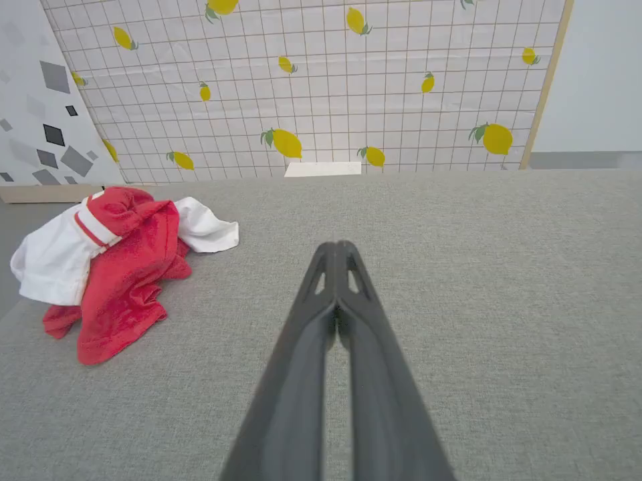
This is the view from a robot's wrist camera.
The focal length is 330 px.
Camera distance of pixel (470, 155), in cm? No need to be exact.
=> Around 91 centimeters.
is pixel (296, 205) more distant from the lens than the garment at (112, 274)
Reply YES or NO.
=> YES.
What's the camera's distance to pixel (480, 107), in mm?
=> Around 826 millimeters.
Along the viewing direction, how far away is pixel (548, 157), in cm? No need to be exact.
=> Around 108 centimeters.
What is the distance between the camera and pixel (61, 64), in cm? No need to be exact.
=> Around 84 centimeters.
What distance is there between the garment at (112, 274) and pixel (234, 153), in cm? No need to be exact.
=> Around 79 centimeters.
